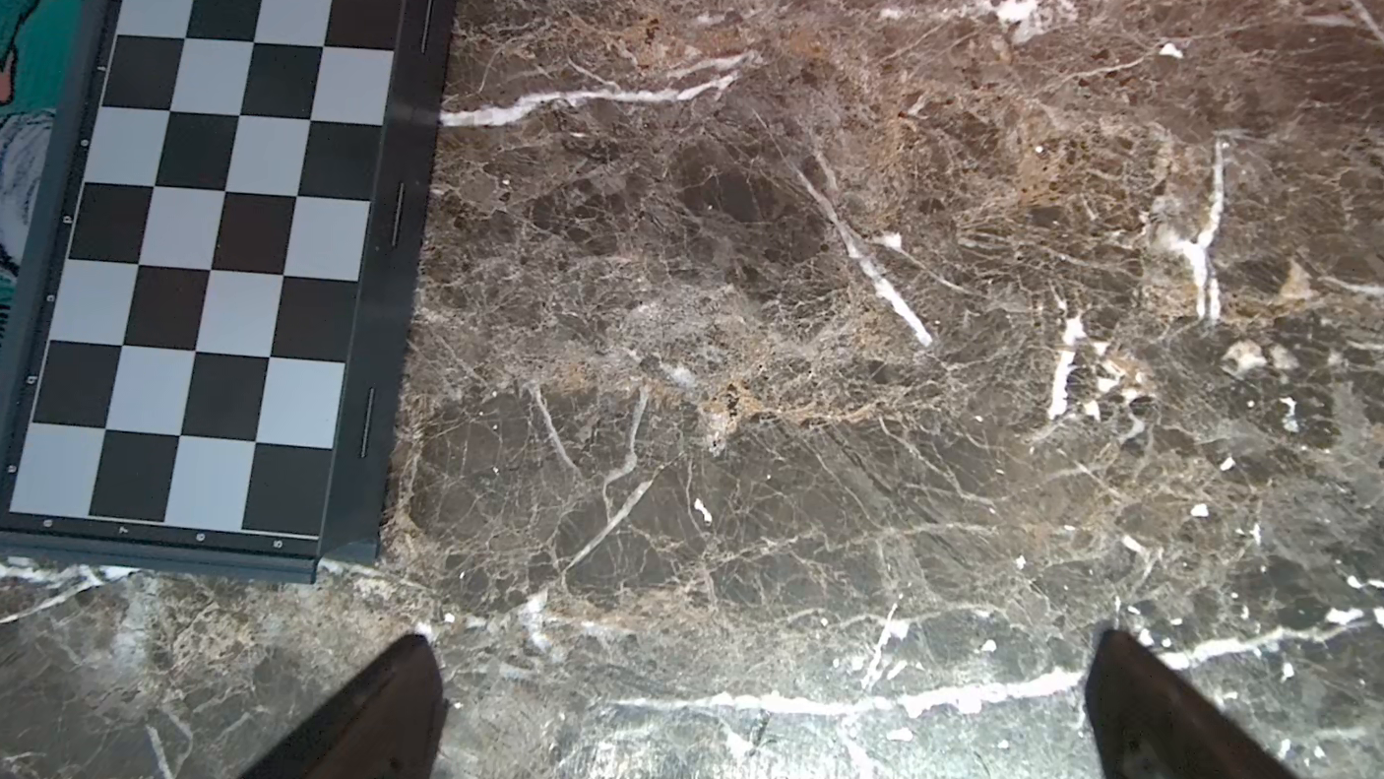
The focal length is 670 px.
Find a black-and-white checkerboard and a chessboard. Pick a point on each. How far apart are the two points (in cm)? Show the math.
Black-and-white checkerboard: pixel (186, 405), depth ≈ 23.1 cm
Chessboard: pixel (206, 340), depth ≈ 23.4 cm
Offset in the image plane ≈ 2.1 cm
Depth offset = 23.4 − 23.1 = 0.3 cm
Straight-line distance = √(offset in the image plane² + depth offset²) = √(2.1² + 0.3²) = 2.1 cm
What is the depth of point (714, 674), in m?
0.25
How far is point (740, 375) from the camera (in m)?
0.27
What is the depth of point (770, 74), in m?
0.28
